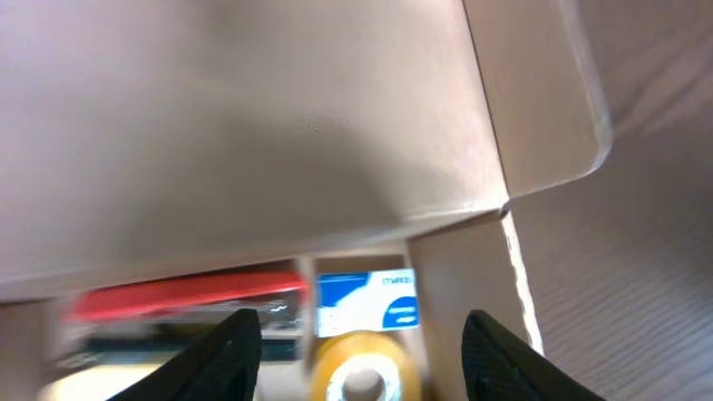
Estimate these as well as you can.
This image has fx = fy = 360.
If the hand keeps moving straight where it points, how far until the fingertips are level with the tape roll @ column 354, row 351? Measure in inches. Depth-wise, along the approach, the tape roll @ column 354, row 351 lies in front of the fingers by 2 inches.
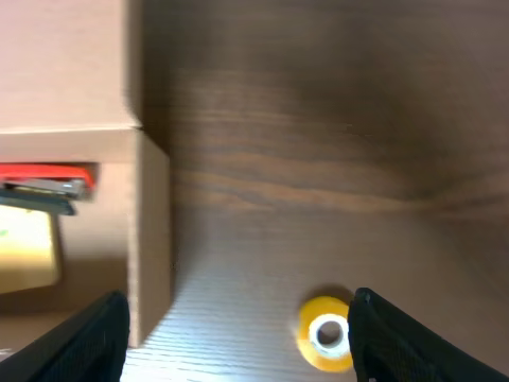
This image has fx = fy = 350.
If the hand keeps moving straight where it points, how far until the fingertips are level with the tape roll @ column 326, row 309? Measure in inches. Depth-wise, along the approach, the tape roll @ column 326, row 309 lies in front of the fingers by 6 inches.
